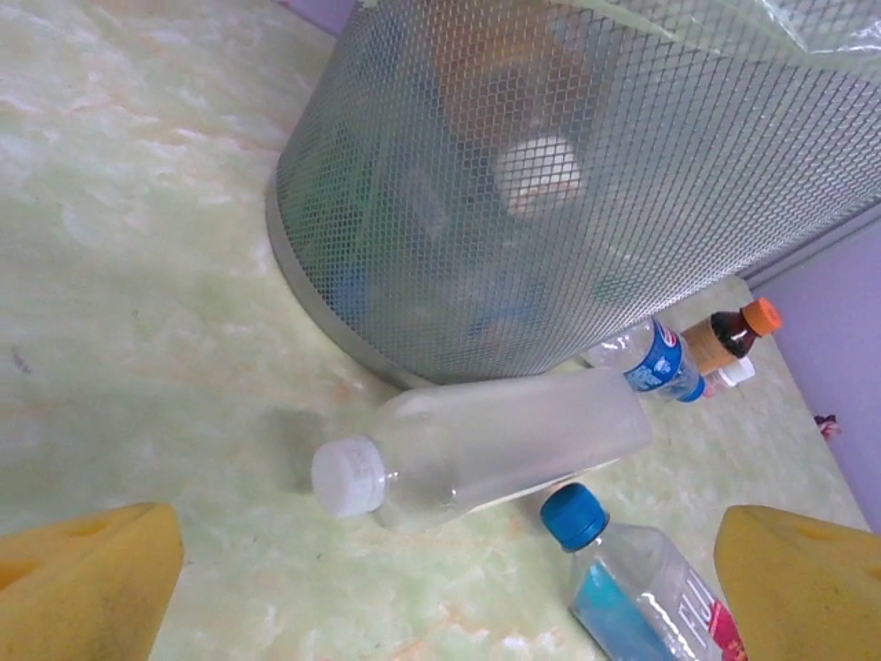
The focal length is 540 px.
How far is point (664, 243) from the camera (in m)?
0.205
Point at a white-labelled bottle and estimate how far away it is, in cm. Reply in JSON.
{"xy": [448, 450], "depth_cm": 23.2}
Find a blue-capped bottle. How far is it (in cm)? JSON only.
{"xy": [640, 599], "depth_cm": 26.3}
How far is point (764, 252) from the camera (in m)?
0.224
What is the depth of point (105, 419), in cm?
20.5
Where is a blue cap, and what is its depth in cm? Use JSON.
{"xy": [573, 515], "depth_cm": 27.7}
